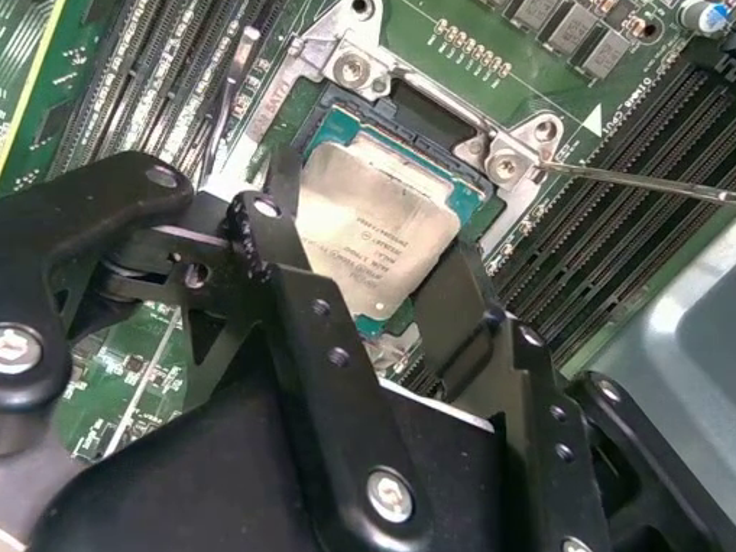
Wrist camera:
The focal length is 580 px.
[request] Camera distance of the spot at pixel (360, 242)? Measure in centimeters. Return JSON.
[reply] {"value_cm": 15.0}
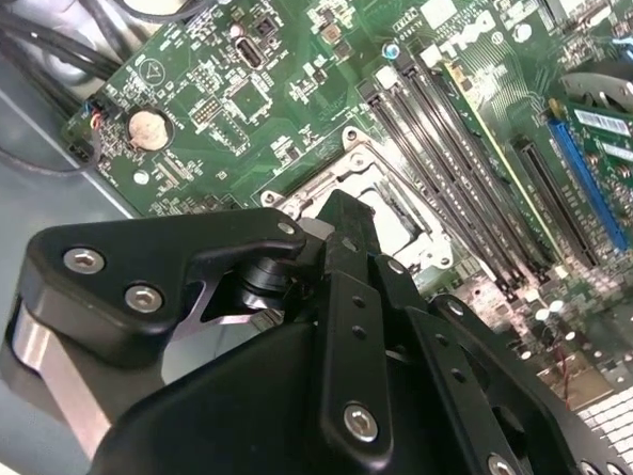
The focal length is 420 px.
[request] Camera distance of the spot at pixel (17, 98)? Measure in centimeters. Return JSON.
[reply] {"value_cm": 21.1}
